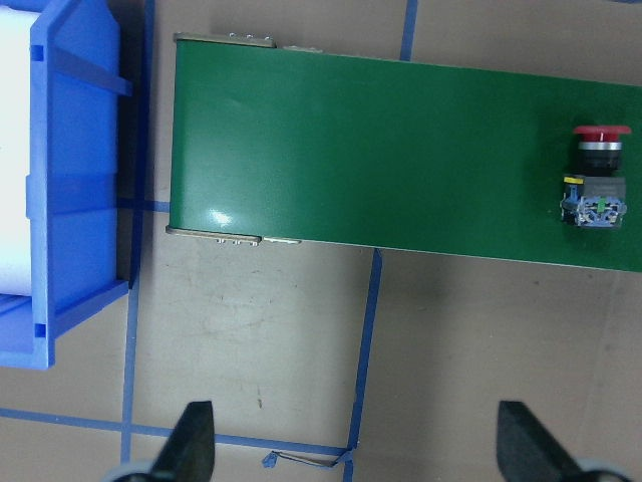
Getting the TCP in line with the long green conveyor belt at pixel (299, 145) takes 0.034 metres to the left and 0.112 metres up.
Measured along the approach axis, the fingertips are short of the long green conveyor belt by 0.233 metres.
